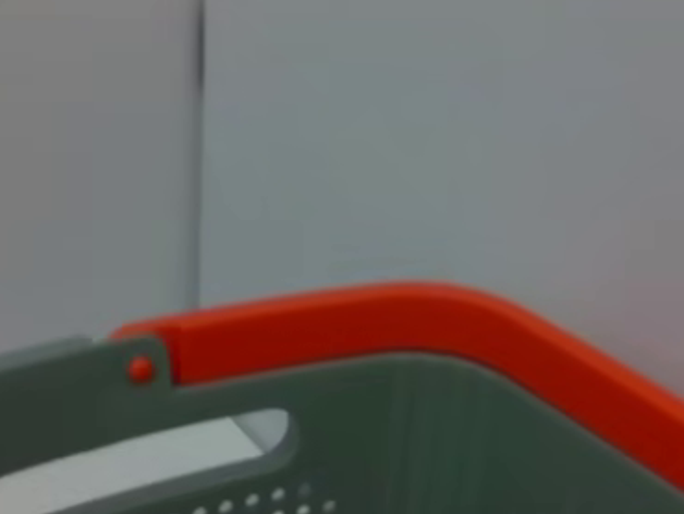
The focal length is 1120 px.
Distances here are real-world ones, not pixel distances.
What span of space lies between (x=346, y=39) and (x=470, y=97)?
0.08 meters

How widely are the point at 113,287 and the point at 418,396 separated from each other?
0.965 ft

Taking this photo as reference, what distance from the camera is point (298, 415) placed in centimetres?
39.7

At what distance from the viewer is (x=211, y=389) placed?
0.38 meters

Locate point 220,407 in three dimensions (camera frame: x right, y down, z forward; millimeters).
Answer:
(-42, 52, 382)

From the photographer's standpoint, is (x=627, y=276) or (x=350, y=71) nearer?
(x=627, y=276)

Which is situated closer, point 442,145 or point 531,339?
point 531,339

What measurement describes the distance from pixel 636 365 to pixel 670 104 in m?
0.09

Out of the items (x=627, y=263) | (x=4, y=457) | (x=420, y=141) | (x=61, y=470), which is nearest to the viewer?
(x=4, y=457)

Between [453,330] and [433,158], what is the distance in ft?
0.36

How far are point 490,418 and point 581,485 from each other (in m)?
0.04

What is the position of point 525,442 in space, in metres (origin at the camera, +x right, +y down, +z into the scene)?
(0.064, 0.065, 0.386)

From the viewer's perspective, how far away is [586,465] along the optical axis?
367mm

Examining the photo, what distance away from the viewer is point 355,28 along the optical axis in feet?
1.67

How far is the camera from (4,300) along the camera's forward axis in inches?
24.19

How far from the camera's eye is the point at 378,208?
1.698 feet

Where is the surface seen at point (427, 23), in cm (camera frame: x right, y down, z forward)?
(3.6, -9.7, 47.3)

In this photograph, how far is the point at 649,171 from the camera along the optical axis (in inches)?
15.62

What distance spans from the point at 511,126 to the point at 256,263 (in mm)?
219

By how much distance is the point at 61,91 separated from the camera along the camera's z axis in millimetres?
583

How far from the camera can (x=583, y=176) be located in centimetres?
42.0

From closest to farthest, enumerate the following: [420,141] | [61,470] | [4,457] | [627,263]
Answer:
[4,457] < [627,263] < [420,141] < [61,470]

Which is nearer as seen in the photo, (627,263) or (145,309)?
(627,263)
